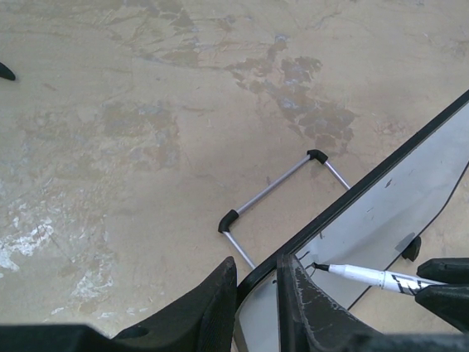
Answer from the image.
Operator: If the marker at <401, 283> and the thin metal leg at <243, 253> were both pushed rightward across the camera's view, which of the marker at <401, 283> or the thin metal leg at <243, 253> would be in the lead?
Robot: the marker
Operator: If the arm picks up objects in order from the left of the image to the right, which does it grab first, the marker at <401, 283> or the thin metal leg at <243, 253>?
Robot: the thin metal leg
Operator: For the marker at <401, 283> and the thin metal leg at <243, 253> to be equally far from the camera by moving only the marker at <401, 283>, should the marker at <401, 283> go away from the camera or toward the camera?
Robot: away from the camera
